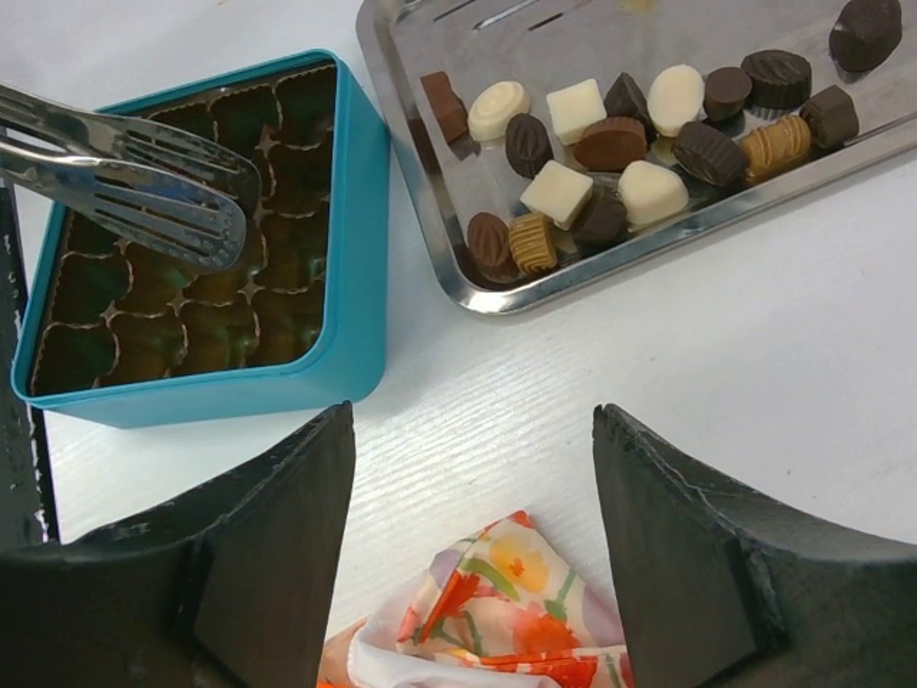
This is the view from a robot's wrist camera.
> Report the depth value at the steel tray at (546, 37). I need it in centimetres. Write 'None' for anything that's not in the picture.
36.4
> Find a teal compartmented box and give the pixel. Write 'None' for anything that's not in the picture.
(304, 380)
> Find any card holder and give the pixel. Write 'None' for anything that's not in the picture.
None
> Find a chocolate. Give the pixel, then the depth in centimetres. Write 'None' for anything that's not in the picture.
(619, 144), 30.7cm
